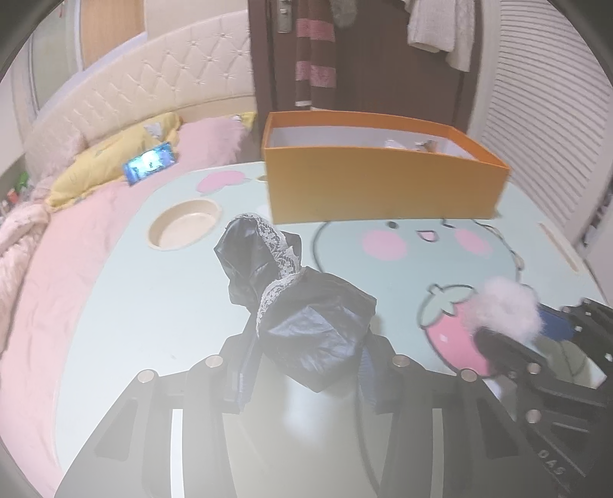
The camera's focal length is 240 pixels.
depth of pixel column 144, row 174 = 50.6cm
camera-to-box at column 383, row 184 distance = 16.7cm
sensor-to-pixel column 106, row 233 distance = 36.0cm
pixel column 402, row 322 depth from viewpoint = 12.7cm
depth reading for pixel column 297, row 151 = 14.4cm
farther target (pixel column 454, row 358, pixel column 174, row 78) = Pixel column 174, row 78
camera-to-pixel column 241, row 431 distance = 8.7cm
